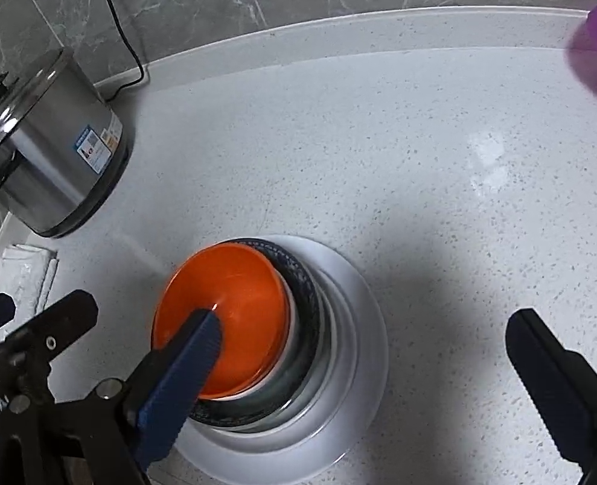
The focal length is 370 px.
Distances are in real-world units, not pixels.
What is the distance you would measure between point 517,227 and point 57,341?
30.7 centimetres

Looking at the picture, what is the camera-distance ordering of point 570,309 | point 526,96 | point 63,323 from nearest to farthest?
point 63,323, point 570,309, point 526,96

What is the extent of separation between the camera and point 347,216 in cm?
32.1

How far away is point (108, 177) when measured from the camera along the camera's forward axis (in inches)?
18.11

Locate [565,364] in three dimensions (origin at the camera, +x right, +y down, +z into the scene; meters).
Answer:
(0.062, 0.032, 0.069)

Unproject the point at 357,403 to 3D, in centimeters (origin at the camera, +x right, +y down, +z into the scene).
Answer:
(3.6, 10.9, 23.1)

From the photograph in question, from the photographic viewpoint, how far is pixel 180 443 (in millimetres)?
256

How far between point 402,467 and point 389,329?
4.08 inches

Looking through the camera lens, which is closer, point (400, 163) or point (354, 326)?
point (354, 326)

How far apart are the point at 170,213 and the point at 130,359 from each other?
0.169m

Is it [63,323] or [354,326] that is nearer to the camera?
[63,323]

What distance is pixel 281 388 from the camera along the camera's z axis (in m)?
0.214

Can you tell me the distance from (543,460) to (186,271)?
27.7 centimetres

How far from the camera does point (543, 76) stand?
32.3 cm

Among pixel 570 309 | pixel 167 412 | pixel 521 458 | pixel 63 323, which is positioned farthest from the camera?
pixel 570 309

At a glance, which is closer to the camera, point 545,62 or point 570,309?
point 570,309

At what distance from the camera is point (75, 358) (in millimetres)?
350

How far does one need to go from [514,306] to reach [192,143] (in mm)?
411

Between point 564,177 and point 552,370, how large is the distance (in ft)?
0.886

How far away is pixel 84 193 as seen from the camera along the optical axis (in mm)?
437

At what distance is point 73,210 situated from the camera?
441 mm

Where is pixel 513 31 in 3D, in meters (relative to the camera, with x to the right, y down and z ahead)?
(0.255, -0.258, 0.339)

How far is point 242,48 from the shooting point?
0.479 meters
